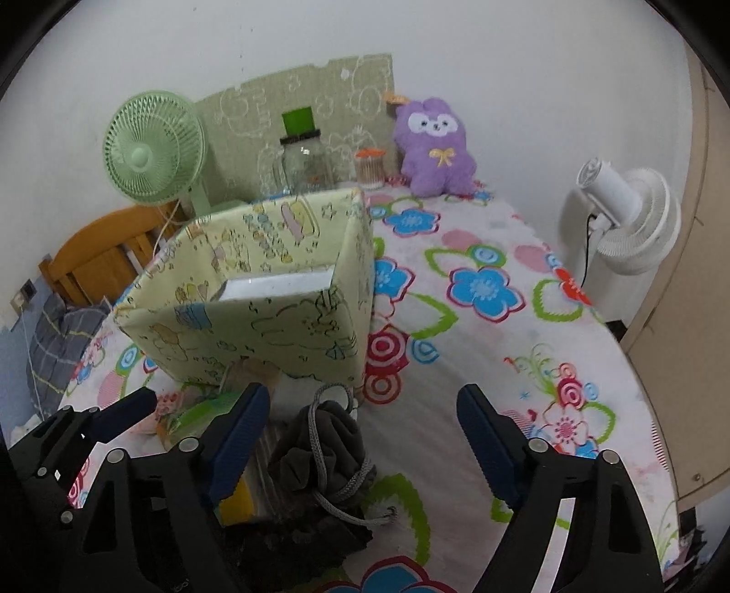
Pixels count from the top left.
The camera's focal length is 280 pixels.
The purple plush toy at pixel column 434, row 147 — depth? Somewhere near 40.7 cm.
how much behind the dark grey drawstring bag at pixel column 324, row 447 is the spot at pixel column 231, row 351 4.7 cm more distance.
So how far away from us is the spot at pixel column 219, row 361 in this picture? Close to 18.7 cm.
